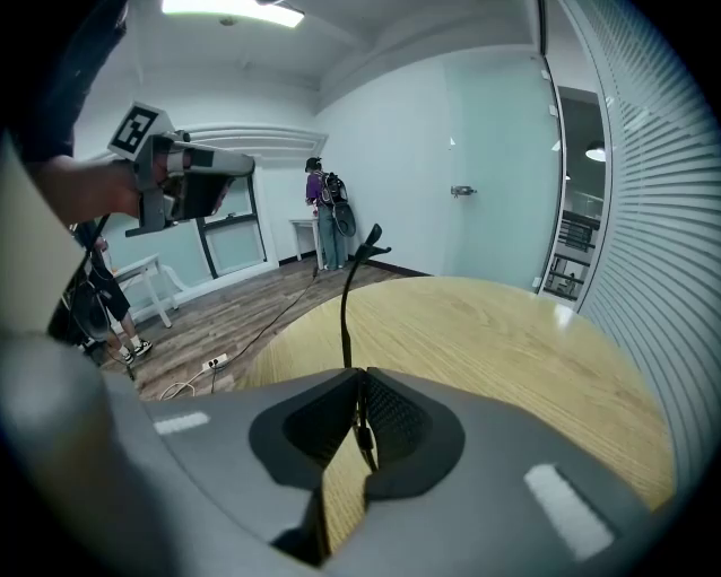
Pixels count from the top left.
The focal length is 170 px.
Camera distance of point x=469, y=210? [metres] Tell me briefly.
Along the camera's viewing axis, point x=469, y=210 is 1.25 meters out.
What is the Euclidean distance between point x=244, y=366 and point x=448, y=302? [metres] Tell me briefly.
The distance of point x=244, y=366 from point x=448, y=302 is about 1.26 meters.
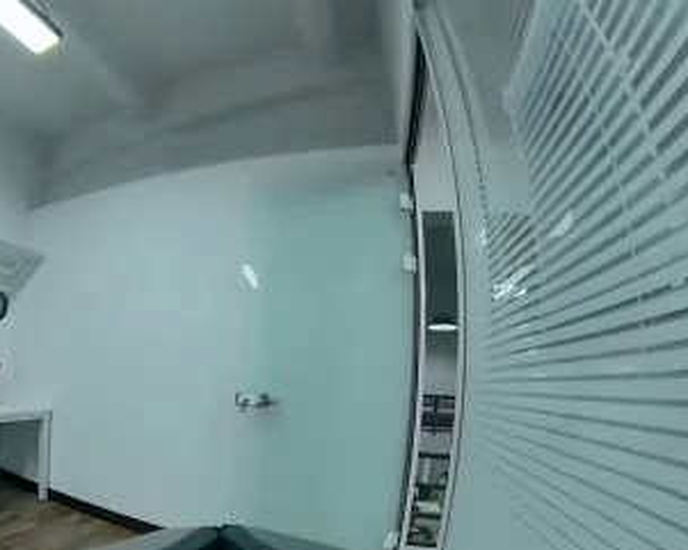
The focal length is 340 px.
Camera distance of point x=206, y=62? [metres] Tell me briefly.
Along the camera's viewing axis, point x=206, y=62 is 2.39 meters out.
What is the Euclidean distance between point x=469, y=181 and point x=101, y=142? [metres] Tell me briefly.
The distance of point x=469, y=181 from point x=101, y=142 is about 2.88 meters.
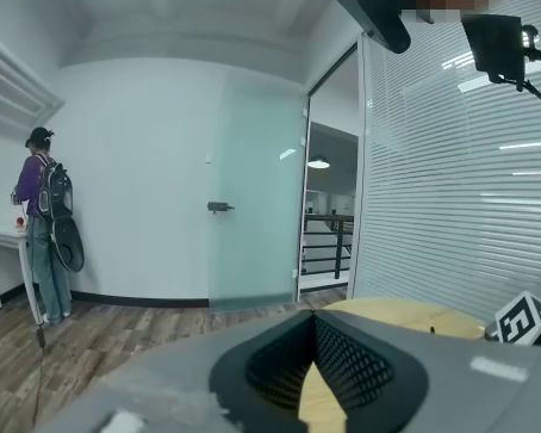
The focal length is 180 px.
Camera distance of point x=271, y=280? [metres] Tell me briefly.
Along the camera's viewing axis, point x=271, y=280 is 1.77 meters out.
What is the Euclidean distance between point x=399, y=197 and point x=168, y=276? [metres] Tell me briefly.
The distance of point x=399, y=197 from point x=168, y=276 is about 1.90 meters.
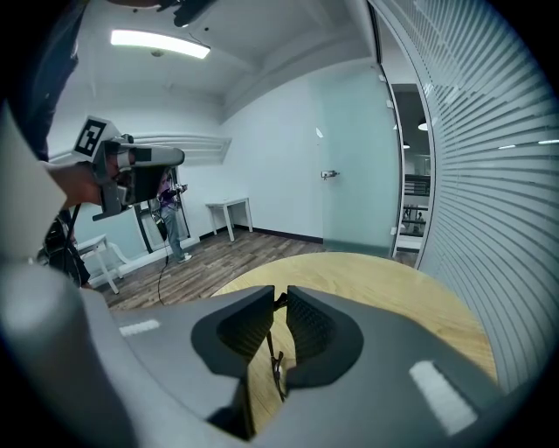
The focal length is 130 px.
Camera distance of point x=394, y=234? [metres] Tell me briefly.
Along the camera's viewing axis, point x=394, y=234 is 1.23 meters out.
What is the Euclidean distance between point x=394, y=234 and point x=303, y=171? [metres] Tell me briefly.
The distance of point x=394, y=234 from point x=303, y=171 is about 1.37 meters.
